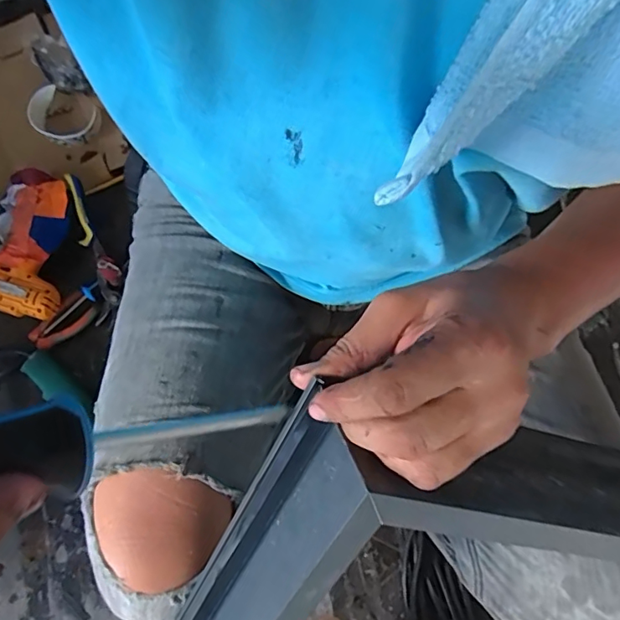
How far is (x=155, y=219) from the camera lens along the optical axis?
1.422 feet

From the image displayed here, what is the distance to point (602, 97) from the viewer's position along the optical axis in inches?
8.92

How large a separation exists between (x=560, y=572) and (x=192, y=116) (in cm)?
37.8

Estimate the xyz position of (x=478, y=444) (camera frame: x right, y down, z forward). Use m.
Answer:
(0.070, 0.058, 0.229)

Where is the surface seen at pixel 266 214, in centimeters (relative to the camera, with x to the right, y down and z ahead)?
(-3.0, -6.2, 33.7)

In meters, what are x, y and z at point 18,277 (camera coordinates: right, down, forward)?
(-0.434, -0.049, 0.701)

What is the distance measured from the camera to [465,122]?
0.22m

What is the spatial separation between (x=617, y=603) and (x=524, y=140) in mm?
298

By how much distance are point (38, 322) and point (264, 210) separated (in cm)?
54.6

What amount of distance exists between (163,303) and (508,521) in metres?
0.26

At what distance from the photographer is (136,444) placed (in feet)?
1.08

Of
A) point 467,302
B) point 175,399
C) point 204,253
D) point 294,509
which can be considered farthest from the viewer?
point 204,253

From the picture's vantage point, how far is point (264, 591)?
0.900 feet

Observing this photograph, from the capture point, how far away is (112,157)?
0.81 metres

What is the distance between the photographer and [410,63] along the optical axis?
0.802ft

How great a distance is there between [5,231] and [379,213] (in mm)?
678

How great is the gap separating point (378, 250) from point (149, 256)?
185 mm

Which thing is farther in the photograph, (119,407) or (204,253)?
(204,253)

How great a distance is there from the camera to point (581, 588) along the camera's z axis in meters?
0.36

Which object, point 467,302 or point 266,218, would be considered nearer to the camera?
point 467,302

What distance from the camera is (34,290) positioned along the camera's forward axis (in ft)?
2.24

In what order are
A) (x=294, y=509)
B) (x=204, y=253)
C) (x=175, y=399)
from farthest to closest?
(x=204, y=253) > (x=175, y=399) > (x=294, y=509)
